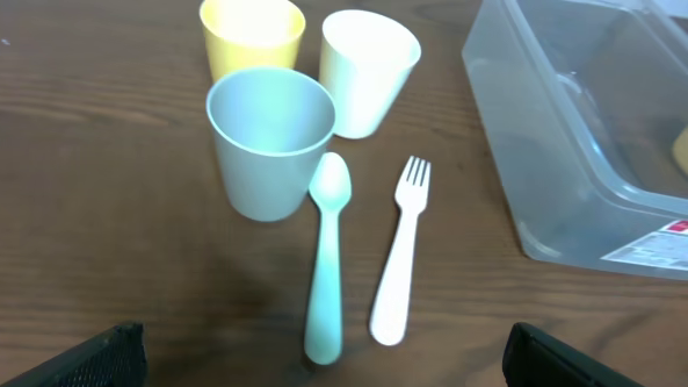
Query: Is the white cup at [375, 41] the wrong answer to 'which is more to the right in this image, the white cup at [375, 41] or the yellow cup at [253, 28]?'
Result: no
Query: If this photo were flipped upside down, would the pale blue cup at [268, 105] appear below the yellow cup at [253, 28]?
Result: no
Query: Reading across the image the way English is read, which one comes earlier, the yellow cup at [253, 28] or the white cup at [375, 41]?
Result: the yellow cup
